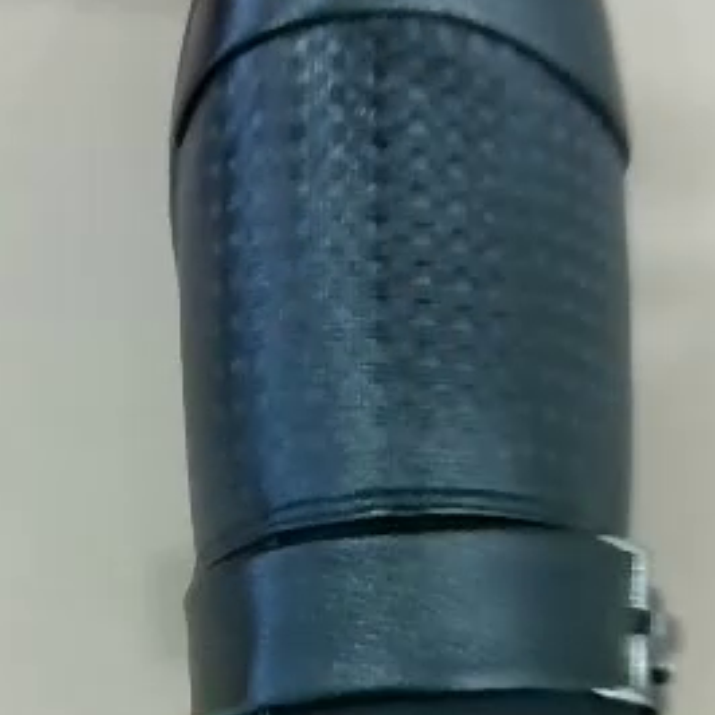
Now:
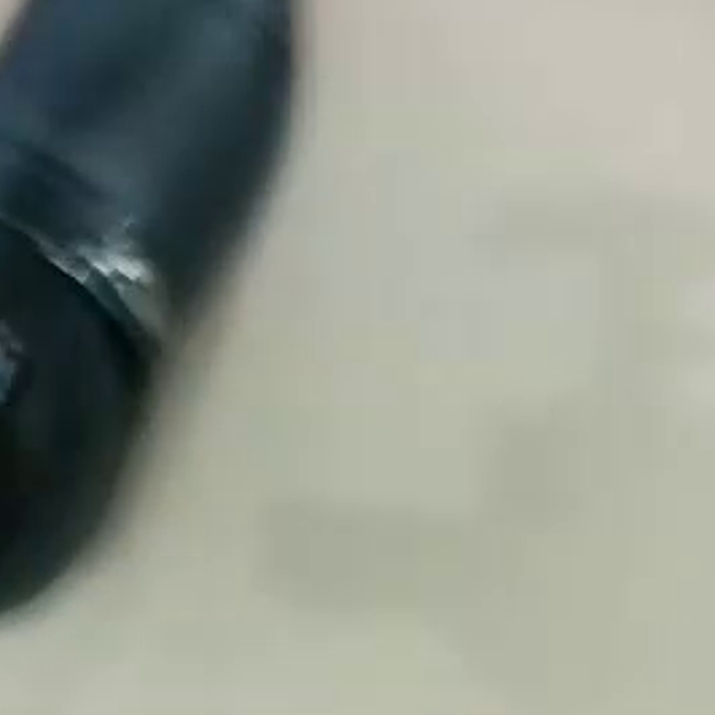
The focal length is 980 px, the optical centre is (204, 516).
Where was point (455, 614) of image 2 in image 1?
out of view
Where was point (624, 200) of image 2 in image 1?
out of view
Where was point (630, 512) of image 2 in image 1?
out of view
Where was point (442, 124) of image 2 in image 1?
out of view
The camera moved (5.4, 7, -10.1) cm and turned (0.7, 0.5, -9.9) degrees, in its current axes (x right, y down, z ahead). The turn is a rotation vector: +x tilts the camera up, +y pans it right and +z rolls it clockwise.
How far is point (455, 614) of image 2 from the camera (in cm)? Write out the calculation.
Match in image 1: out of view, so can't triangulate
Estimated depth ≈ 32.1 cm
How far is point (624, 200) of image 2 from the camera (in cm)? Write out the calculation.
Match in image 1: out of view, so can't triangulate
Estimated depth ≈ 27.3 cm
